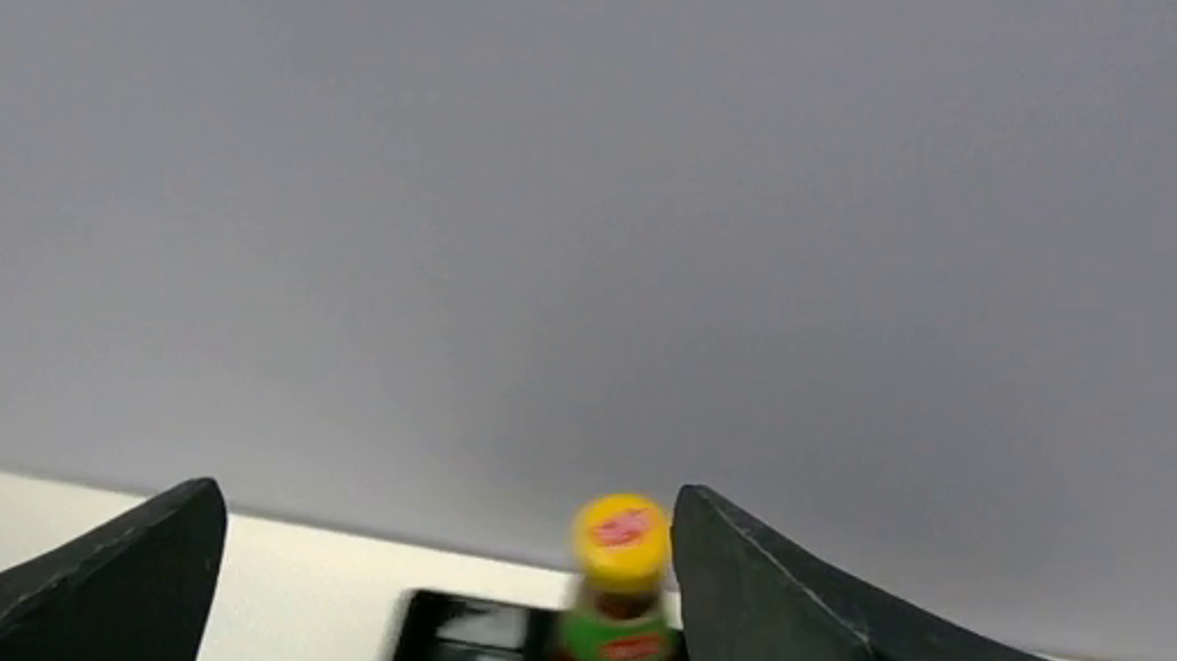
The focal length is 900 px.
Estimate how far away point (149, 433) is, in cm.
50.3
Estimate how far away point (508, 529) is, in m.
0.49
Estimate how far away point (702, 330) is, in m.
0.36
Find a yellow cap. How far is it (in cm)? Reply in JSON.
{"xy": [622, 534], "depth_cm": 29.6}
